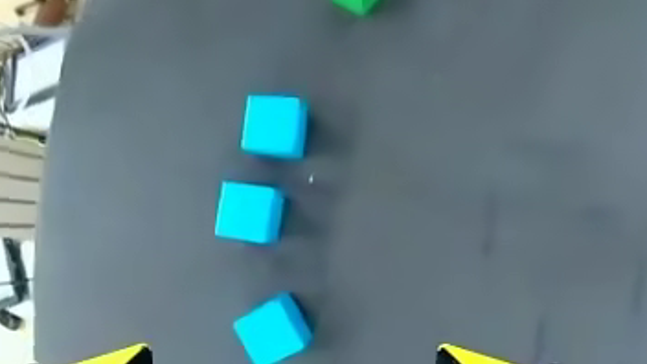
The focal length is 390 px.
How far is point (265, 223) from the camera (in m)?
0.20
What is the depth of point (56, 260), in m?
0.26
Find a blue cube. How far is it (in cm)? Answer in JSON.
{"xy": [272, 333], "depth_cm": 19.9}
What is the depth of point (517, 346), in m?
0.21
